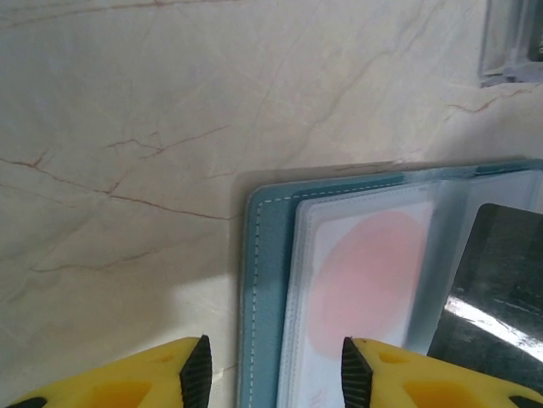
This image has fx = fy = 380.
### Need depth of the card holder @ x=265, y=271 from the camera. Measure in inches.
4.3 inches.

### Need depth of pixel x=437, y=8 from the camera. Measure in inches.
4.6 inches.

### Need depth of the dark credit card @ x=514, y=304 from the camera. Measure in inches.
5.5 inches.

### Need depth of pixel x=497, y=99 from the camera. Measure in inches.
5.9 inches.

### Need depth of pixel x=13, y=398 from the camera. Measure in inches.
3.3 inches.

### Need depth of pixel x=489, y=47 from the camera. Measure in inches.
5.4 inches.

### Find the depth of pixel x=364, y=387. Measure in inches.
2.9 inches.

